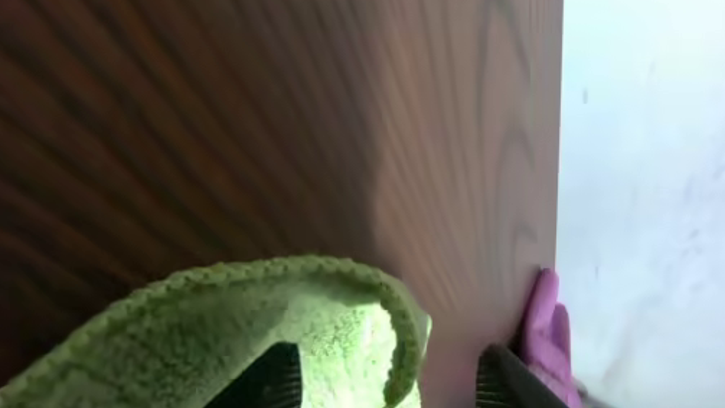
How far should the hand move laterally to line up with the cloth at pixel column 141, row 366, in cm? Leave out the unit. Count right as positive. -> -4.1
